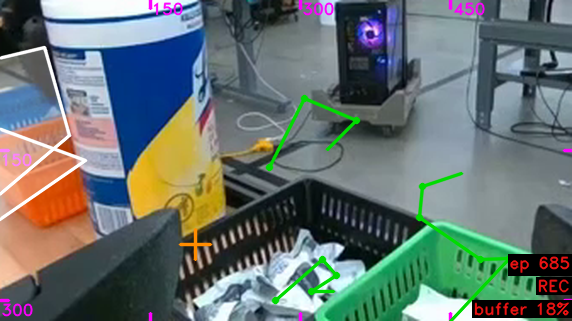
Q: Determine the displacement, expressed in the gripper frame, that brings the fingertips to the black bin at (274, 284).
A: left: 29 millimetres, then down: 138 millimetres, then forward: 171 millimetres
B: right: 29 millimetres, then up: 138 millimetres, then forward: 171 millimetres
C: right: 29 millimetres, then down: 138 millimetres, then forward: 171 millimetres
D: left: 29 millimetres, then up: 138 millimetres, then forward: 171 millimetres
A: A
